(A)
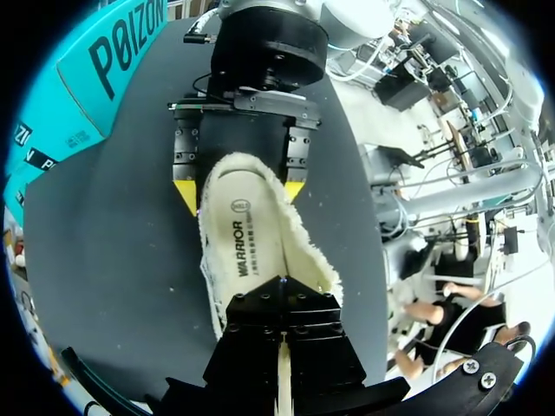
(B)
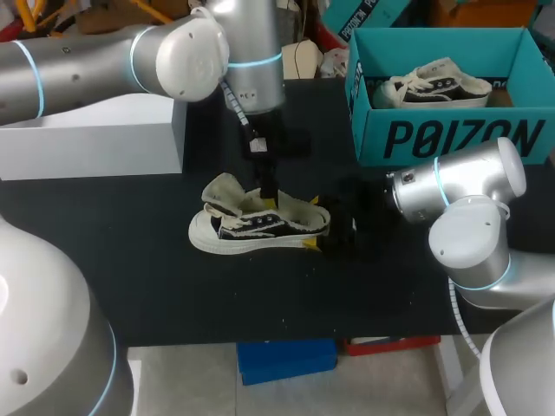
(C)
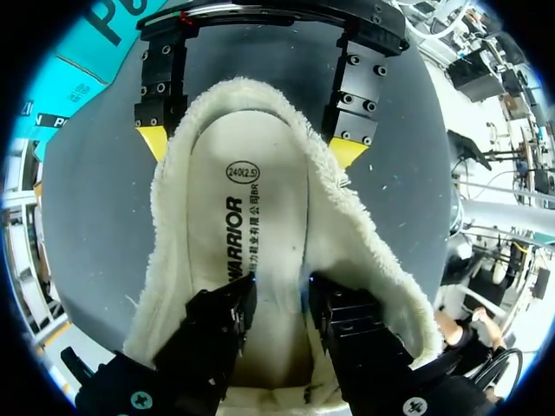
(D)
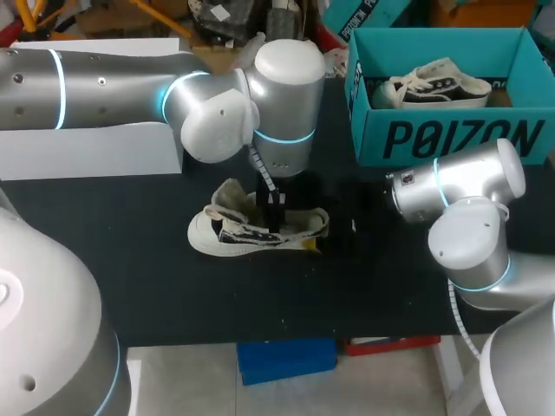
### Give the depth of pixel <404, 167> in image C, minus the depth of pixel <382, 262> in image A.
-13.3 centimetres

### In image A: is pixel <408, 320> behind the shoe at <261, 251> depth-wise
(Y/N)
Y

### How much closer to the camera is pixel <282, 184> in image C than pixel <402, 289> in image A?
115.3 centimetres

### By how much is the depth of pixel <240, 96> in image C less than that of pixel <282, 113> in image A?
6.1 centimetres

